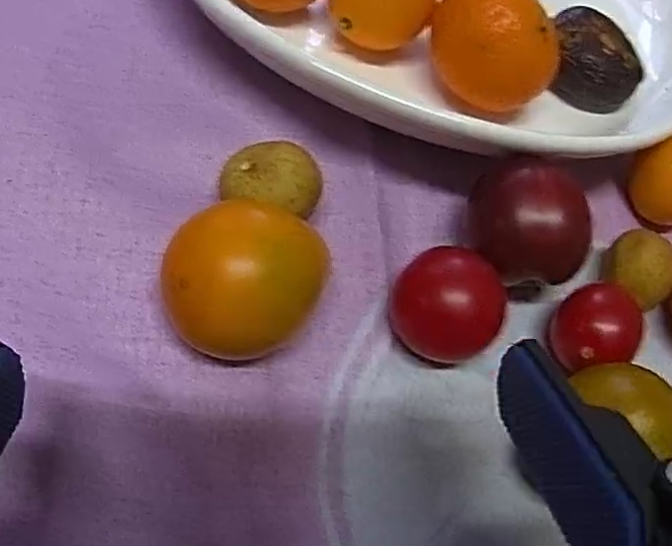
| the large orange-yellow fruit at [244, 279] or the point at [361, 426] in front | The large orange-yellow fruit at [244, 279] |
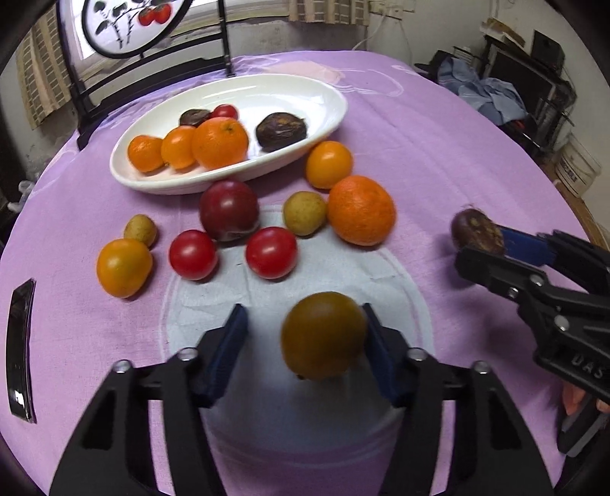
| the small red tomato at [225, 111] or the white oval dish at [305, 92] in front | The small red tomato |
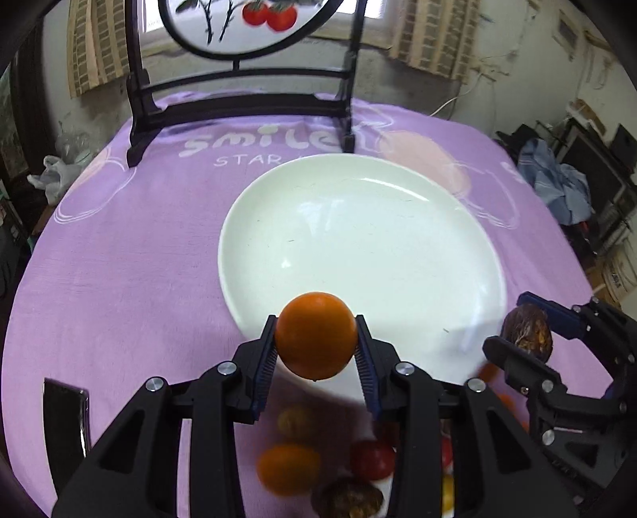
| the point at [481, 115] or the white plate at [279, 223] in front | The white plate at [279, 223] |
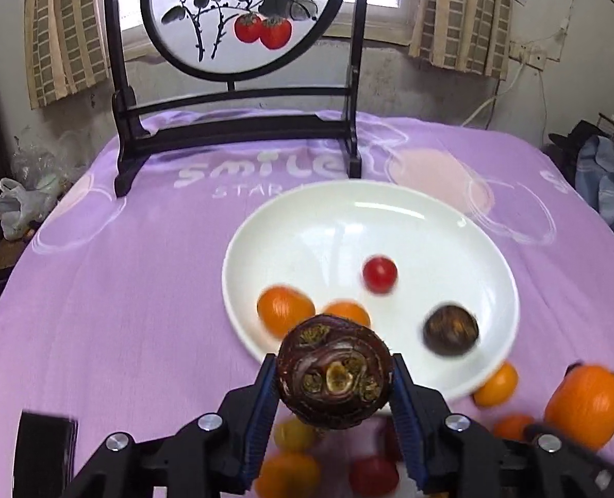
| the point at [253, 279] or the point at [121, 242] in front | The point at [253, 279] |
